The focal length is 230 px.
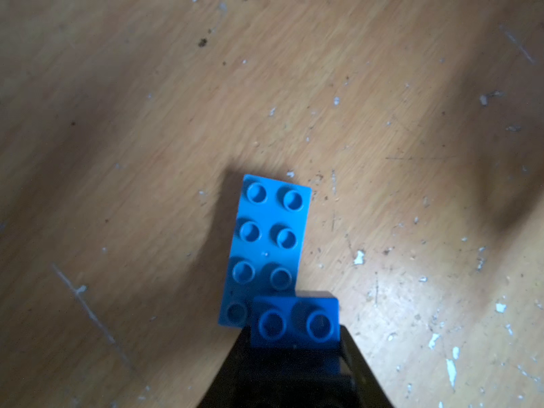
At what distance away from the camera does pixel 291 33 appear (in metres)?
0.125

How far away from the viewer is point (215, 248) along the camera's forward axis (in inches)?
4.66

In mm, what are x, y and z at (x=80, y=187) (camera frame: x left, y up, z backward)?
(91, 7, -117)

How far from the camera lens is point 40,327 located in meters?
0.114

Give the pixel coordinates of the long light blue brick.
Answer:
(269, 233)

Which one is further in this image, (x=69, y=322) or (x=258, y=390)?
(x=69, y=322)

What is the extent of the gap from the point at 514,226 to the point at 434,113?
8.1 cm

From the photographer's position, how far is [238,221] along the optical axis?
10.1 centimetres

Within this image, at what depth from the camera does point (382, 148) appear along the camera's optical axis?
0.125 meters

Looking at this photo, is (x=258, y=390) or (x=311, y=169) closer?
(x=258, y=390)

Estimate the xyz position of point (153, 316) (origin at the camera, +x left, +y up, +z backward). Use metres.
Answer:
(0.057, -0.052, -0.116)

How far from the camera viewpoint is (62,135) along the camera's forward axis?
0.386 ft

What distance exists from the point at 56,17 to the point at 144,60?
1.69 inches

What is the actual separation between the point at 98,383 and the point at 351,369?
12.0 centimetres

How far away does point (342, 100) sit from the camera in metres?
0.125

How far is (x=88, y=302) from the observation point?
0.115 m

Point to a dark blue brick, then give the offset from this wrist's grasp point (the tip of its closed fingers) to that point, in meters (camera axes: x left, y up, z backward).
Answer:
(295, 318), offset (0.000, 0.016, 0.018)

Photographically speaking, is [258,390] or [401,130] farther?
[401,130]

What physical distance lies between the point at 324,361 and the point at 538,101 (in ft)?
0.638
